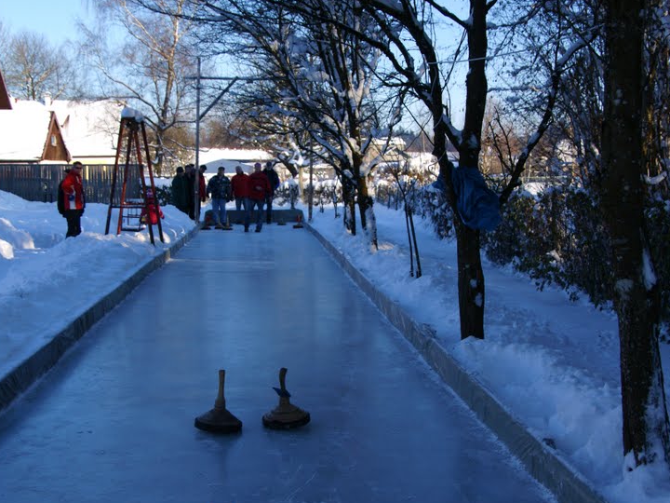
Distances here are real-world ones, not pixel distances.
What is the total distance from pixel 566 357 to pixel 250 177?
851 inches

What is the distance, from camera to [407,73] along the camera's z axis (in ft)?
27.4

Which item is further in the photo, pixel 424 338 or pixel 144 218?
pixel 144 218

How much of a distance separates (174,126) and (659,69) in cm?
5436

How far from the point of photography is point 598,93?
11.7 metres

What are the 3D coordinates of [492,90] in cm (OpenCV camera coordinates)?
(167, -171, 986)

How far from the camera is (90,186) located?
41.3 meters

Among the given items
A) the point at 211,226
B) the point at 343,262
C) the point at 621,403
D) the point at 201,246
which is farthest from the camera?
the point at 211,226

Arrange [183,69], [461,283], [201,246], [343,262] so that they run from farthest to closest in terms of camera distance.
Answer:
1. [183,69]
2. [201,246]
3. [343,262]
4. [461,283]

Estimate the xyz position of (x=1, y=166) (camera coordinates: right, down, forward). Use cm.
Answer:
(-1403, -359, 3791)

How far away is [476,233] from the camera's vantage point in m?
8.37

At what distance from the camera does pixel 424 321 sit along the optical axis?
31.5 ft

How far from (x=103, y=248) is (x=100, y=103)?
52.8m

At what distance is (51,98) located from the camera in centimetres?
7502

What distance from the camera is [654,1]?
10.7 m

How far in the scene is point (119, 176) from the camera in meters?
39.3

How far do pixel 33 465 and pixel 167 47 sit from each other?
169ft

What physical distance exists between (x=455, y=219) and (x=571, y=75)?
4407 millimetres

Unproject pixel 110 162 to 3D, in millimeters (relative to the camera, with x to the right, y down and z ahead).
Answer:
(-16519, -6539, 66627)

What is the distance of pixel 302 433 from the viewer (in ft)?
19.8

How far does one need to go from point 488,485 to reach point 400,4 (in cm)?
436

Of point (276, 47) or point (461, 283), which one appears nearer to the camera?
point (461, 283)

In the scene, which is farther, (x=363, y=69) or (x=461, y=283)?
(x=363, y=69)
